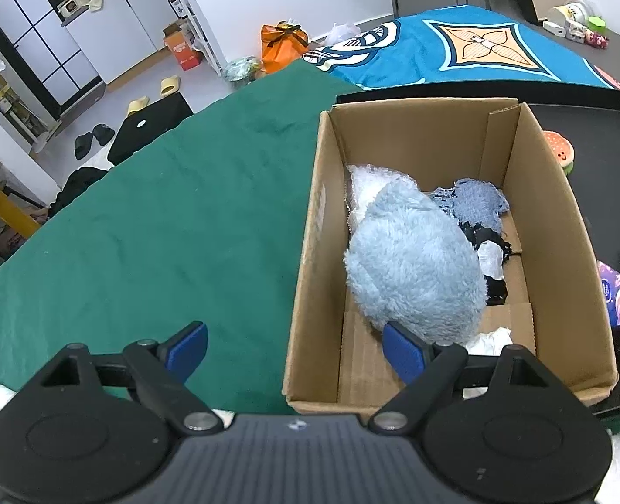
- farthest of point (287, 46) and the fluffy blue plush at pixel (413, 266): point (287, 46)
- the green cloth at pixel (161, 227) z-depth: 356 millimetres
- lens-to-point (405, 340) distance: 113 millimetres
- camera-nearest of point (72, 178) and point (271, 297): point (271, 297)
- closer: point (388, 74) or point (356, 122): point (356, 122)
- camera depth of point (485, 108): 192 millimetres
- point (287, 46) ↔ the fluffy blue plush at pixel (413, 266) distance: 1240 millimetres
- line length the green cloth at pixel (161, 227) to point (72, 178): 952 millimetres
